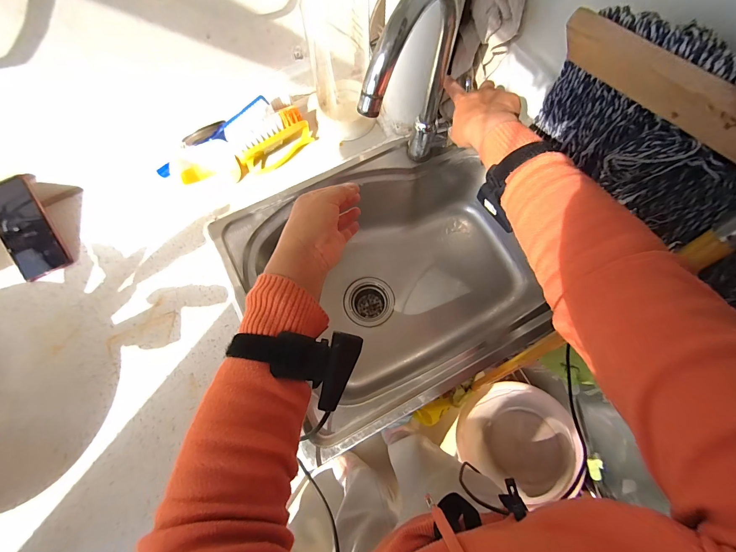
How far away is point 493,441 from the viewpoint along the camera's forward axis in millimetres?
1213

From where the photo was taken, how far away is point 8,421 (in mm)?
503

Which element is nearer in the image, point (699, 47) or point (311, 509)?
point (699, 47)

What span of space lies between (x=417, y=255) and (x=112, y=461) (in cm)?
64.6

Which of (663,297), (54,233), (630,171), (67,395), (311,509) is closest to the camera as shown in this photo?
(663,297)

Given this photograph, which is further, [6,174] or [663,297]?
[6,174]

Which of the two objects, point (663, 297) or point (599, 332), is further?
point (599, 332)

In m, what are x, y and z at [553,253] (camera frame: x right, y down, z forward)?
(0.165, -0.020, 0.293)

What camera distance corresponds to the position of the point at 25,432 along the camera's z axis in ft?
1.616

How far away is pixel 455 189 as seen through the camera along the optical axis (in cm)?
70.3

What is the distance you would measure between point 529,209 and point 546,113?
0.674 feet

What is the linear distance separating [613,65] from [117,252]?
28.08 inches

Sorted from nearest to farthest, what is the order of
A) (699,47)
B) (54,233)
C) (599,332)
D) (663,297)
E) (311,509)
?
(663,297), (599,332), (699,47), (54,233), (311,509)

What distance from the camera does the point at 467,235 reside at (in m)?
0.745

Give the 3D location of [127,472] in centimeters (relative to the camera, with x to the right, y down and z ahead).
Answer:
(-33.7, 27.5, 45.9)

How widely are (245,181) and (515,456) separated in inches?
49.42

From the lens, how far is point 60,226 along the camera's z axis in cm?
55.4

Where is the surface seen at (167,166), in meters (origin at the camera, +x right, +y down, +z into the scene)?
(-0.350, -0.191, 0.573)

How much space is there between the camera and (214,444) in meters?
0.219

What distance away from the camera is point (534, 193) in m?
0.312

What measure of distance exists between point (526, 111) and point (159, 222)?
2.119 ft

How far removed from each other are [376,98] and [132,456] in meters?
0.566

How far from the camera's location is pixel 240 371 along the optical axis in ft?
0.818
